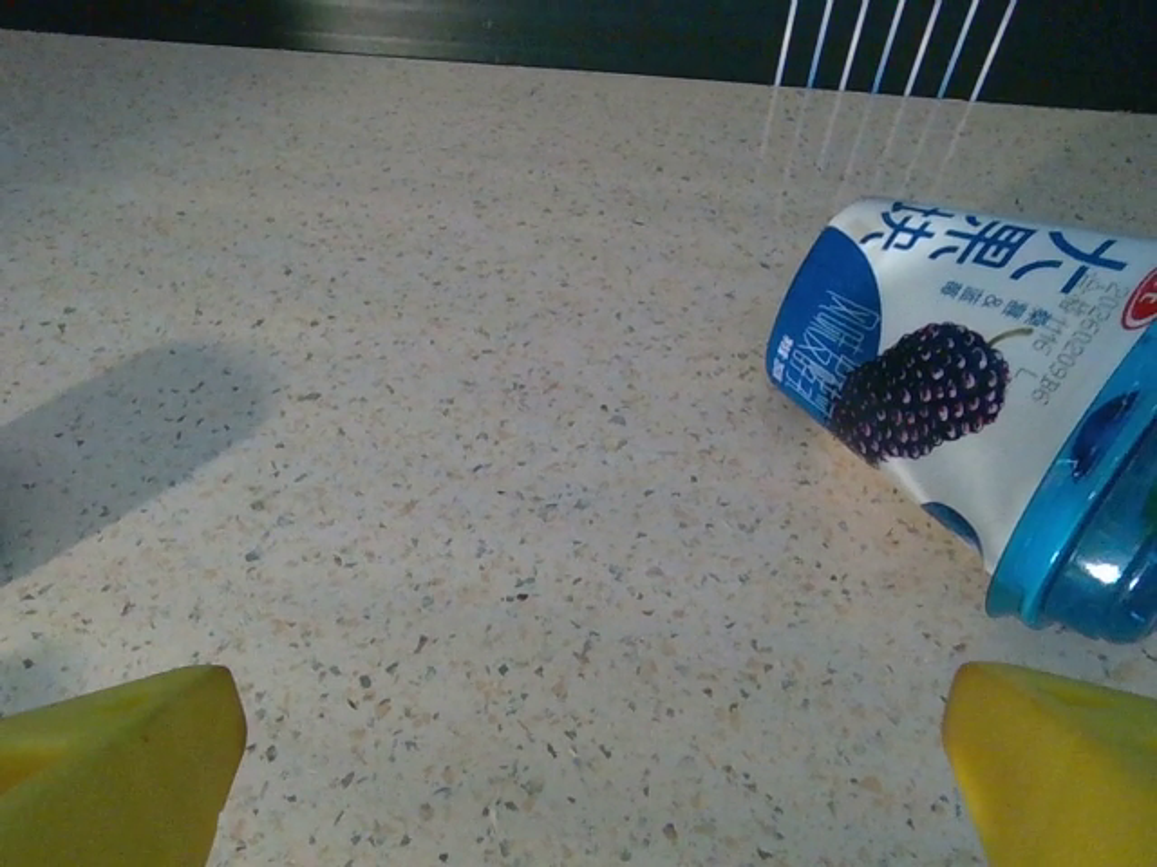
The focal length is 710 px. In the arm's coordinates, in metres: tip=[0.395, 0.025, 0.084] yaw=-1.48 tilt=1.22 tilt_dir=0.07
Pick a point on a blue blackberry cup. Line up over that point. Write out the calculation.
Blue blackberry cup: at (977, 389)
Going straight down, the gripper lands at: (577, 850)
Gap right in the image ≈ 0.090 m
Gap up in the image ≈ 0.079 m
Image right, in the arm's axes = (cos(yaw), sin(yaw)) = (cos(-1.48), sin(-1.48)) = (0.091, -0.996)
Image up, in the arm's axes = (-sin(yaw), cos(yaw)) = (0.996, 0.091)
Move = gap right × image right + gap up × image up = 0.090 × (0.091, -0.996) + 0.079 × (0.996, 0.091) = (0.087, -0.082) m
Target = tip + move = (0.395, 0.025) + (0.087, -0.082) = (0.482, -0.057) m
Length of the move = √(0.087² + (-0.082)²) = 0.120 m
Lined up to begin with (within 0.02 m)? 0.120 ≥ 0.02, so no
